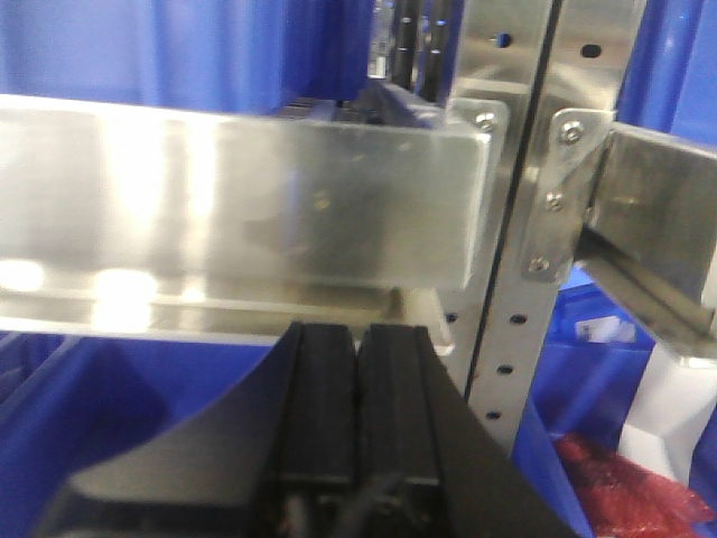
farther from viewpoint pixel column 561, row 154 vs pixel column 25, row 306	pixel column 561, row 154
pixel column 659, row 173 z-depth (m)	0.31
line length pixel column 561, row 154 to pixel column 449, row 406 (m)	0.31
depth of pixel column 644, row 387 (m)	0.90
